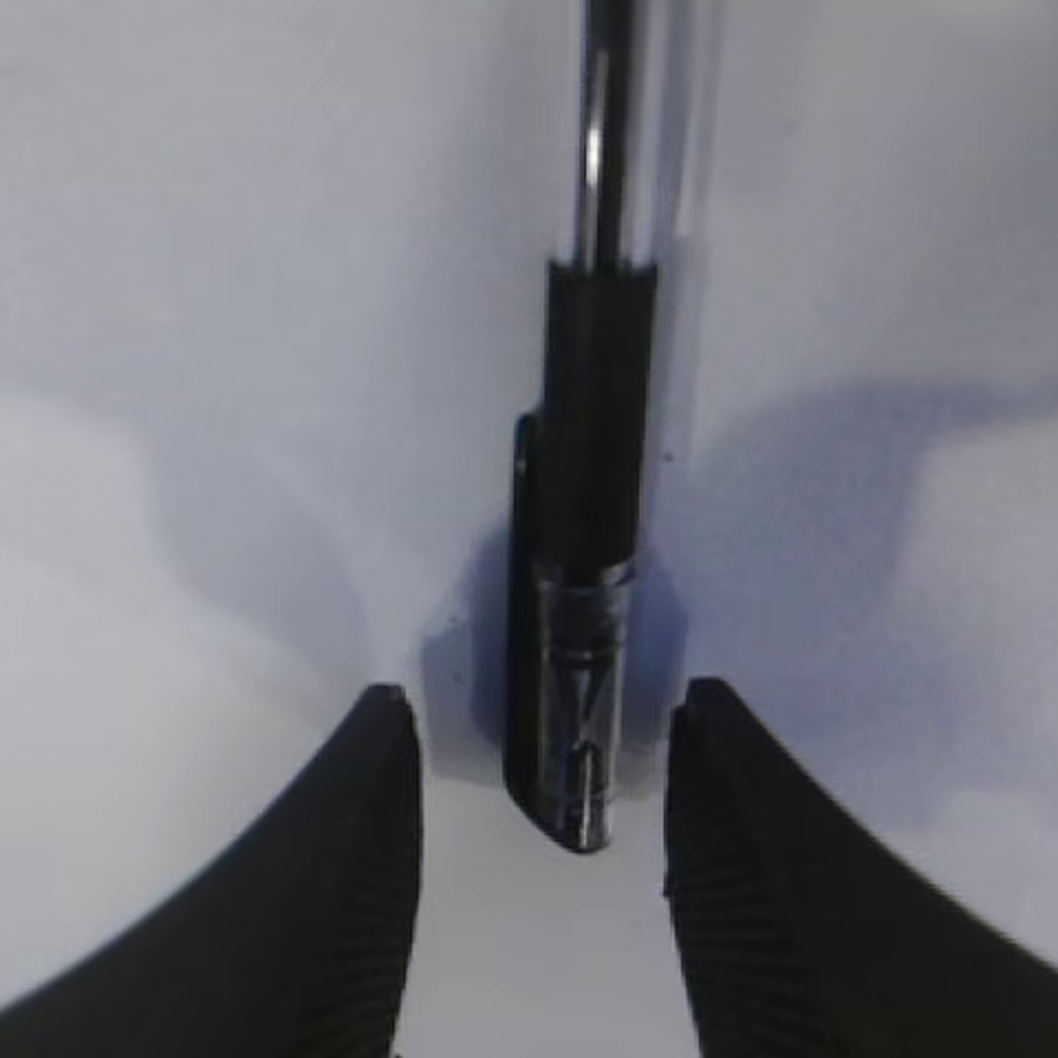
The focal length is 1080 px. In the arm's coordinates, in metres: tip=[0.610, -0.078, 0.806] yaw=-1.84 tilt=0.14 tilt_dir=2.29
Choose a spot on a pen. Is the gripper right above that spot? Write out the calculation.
Pen: pixel (576, 501)
Spot straight below the gripper: (538, 714)
Gap right in the picture ≈ 0.004 m
Gap up in the picture ≈ 0.028 m
Picture right, in the arm's axes = (cos(yaw), sin(yaw)) = (cos(-1.84), sin(-1.84)) = (-0.266, -0.964)
Picture up, in the arm's axes = (-sin(yaw), cos(yaw)) = (0.964, -0.266)
Move = gap right × picture right + gap up × picture up = 0.004 × (-0.266, -0.964) + 0.028 × (0.964, -0.266) = (0.026, -0.011) m
New position = tip + move = (0.610, -0.078) + (0.026, -0.011) = (0.636, -0.089) m
Distance to move = √(0.026² + (-0.011)²) = 0.028 m
Lined up (within 0.02 m)? 0.028 ≥ 0.02, so no
